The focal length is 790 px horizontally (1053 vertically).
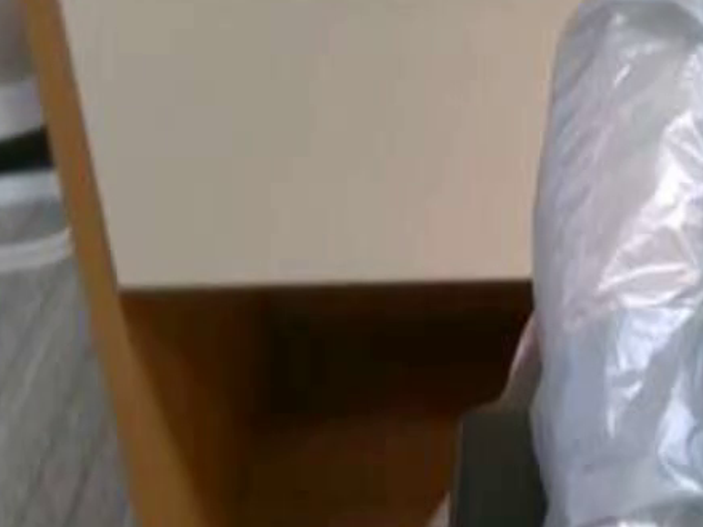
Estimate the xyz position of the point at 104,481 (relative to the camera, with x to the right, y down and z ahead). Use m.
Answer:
(-0.194, 0.132, 0.663)

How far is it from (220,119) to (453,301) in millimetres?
400

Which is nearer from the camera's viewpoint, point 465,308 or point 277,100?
point 277,100

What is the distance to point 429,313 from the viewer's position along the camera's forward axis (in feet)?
2.19

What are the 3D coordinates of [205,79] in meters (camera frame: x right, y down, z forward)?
(-0.047, -0.046, 0.284)

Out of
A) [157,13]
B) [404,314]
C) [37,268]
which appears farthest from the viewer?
[37,268]

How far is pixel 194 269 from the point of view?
315mm

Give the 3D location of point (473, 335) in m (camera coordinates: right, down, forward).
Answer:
(0.101, 0.044, 0.643)

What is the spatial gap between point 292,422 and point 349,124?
0.32 m

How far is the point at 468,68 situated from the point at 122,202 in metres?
0.13

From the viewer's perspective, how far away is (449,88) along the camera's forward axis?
27.9 centimetres

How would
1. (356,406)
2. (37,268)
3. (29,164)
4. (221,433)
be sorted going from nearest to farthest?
(221,433) < (356,406) < (37,268) < (29,164)

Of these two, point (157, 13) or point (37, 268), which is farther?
point (37, 268)

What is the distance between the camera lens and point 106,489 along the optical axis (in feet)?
2.15

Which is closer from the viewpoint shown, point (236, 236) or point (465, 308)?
point (236, 236)

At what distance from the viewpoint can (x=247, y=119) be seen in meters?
0.29

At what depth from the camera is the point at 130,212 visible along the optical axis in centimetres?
30.7

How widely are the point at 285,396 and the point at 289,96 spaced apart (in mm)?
341

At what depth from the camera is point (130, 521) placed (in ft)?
2.07

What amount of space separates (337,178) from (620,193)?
0.632 feet

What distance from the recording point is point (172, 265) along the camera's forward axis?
0.32m

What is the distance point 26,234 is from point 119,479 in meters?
0.35

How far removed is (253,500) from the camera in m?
0.53
